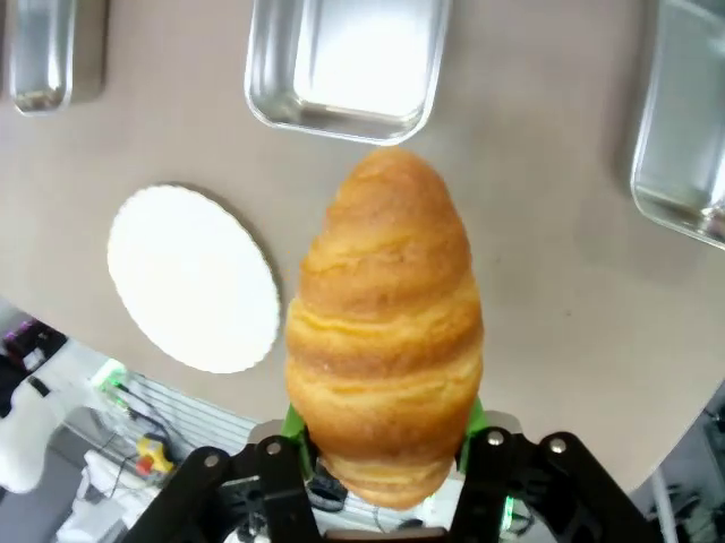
**Looking at this photo, what's the depth of the croissant @ (x=385, y=328)?**
0.095 meters.

**Can the hand, opened 0.021 meters, get around the croissant @ (x=385, y=328)?**
No.

